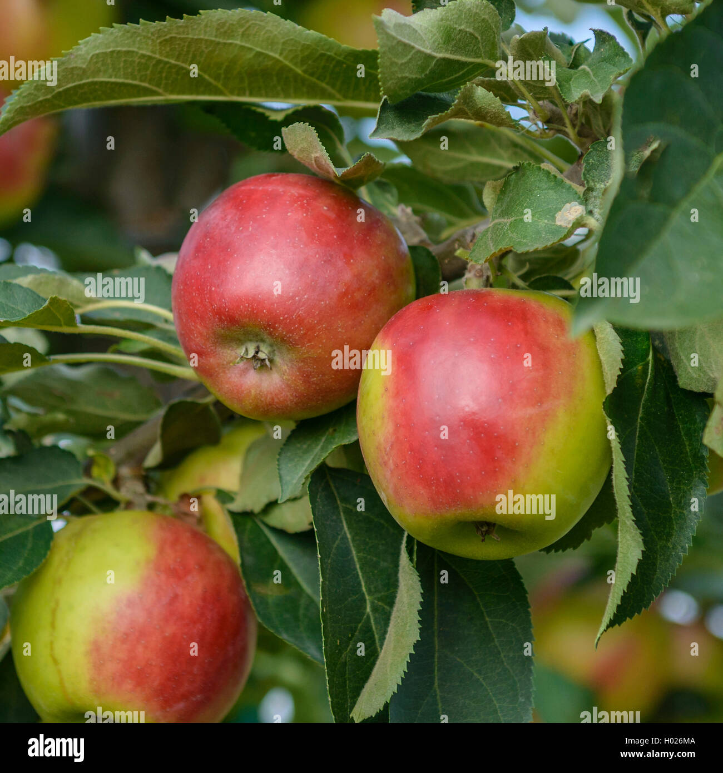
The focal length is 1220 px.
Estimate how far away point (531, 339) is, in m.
0.317
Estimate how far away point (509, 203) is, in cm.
32.7
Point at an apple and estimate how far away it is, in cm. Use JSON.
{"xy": [485, 421], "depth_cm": 30.9}
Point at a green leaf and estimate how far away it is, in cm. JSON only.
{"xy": [653, 472], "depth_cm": 32.9}
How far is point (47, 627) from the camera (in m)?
0.388
